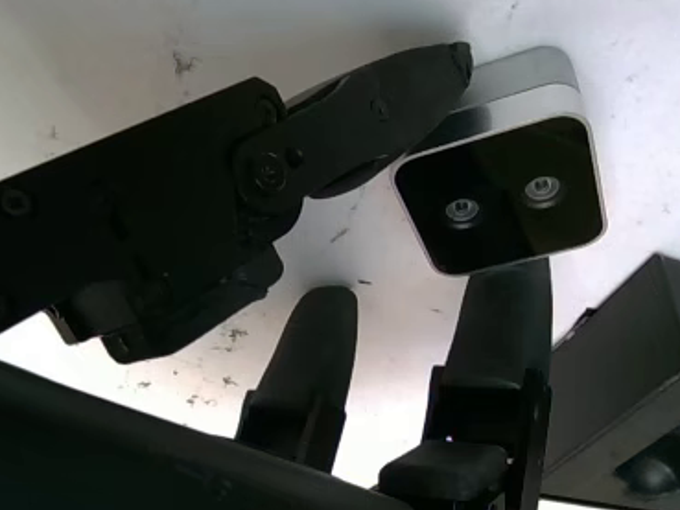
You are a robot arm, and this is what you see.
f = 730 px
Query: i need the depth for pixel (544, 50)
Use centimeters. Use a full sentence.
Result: Seen from the camera, pixel (544, 50) lies at a depth of 15.5 centimeters.
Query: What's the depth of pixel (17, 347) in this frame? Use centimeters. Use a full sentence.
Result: The depth of pixel (17, 347) is 23.2 centimeters.
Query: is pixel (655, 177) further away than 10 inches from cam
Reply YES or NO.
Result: NO
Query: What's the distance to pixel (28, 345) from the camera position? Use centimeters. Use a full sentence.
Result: Relative to the camera, pixel (28, 345) sits at a depth of 23.2 centimeters.
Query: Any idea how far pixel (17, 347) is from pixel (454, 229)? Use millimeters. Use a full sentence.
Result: The distance separating pixel (17, 347) and pixel (454, 229) is roughly 148 millimeters.
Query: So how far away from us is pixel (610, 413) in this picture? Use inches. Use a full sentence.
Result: The camera sees pixel (610, 413) at a depth of 8.0 inches.
